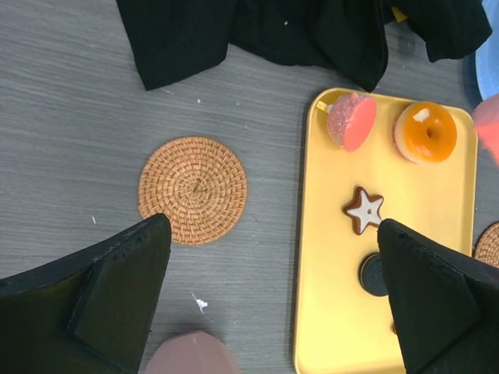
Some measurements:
Going from the top of the image toward the bottom, which do you get to later: the star cookie at column 361, row 209 or the orange donut?
Answer:
the star cookie
Tearing strips off a print of this image starting at its bottom, which of the black round cookie at column 371, row 281 or the orange donut is torn away first?
Answer:
the black round cookie
